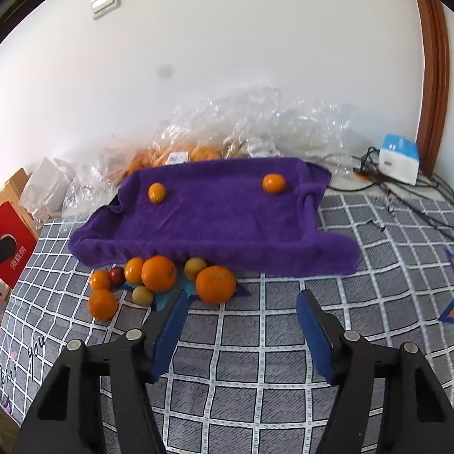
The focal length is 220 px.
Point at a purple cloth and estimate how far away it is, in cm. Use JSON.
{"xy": [217, 215], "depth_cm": 31.2}
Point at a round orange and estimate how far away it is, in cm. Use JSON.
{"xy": [215, 284], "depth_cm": 20.8}
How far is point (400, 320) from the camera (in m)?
0.164
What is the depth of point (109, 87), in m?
0.388
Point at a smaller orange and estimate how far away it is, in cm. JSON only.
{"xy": [273, 182], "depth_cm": 31.8}
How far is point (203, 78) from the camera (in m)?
0.389
